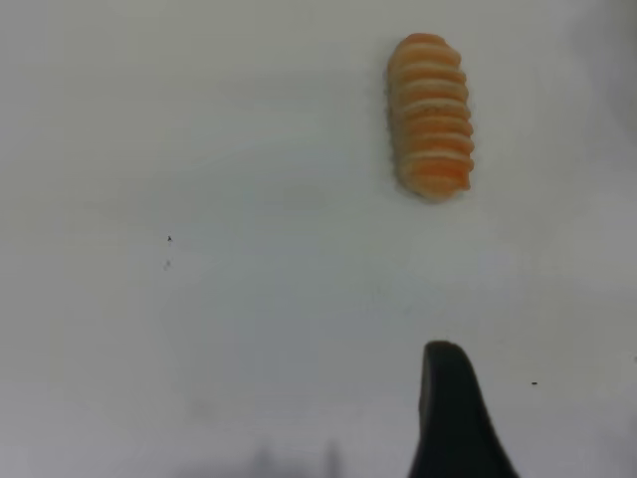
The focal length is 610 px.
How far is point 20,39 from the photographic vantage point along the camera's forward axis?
530mm

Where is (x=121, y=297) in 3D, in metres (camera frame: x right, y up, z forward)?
(-0.154, -0.038, 0.463)

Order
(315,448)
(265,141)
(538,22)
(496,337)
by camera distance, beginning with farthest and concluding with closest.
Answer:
1. (538,22)
2. (265,141)
3. (496,337)
4. (315,448)

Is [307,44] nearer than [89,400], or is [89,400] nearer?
[89,400]

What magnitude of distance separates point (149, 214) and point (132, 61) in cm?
14.4

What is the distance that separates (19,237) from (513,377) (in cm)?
39.1

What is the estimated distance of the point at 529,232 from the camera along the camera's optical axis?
0.500 m

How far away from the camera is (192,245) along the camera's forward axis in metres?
0.479

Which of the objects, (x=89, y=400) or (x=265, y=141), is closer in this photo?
(x=89, y=400)

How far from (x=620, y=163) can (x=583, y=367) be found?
0.182 metres

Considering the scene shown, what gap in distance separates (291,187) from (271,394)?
0.546 feet

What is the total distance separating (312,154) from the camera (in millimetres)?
511

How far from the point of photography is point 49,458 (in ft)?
1.394

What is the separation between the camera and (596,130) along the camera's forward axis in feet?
1.751

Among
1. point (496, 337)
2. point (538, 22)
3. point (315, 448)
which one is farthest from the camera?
point (538, 22)

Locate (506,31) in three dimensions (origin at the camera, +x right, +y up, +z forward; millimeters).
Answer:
(165, 197, 562)

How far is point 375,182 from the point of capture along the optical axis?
0.506 m

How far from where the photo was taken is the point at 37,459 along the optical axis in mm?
424

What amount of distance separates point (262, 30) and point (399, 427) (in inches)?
14.10

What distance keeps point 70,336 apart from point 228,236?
0.448 ft

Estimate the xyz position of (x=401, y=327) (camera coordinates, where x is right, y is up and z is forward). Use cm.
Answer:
(5.9, -6.2, 46.8)

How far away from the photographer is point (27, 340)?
45.0 centimetres

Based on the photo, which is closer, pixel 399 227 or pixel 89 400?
pixel 89 400
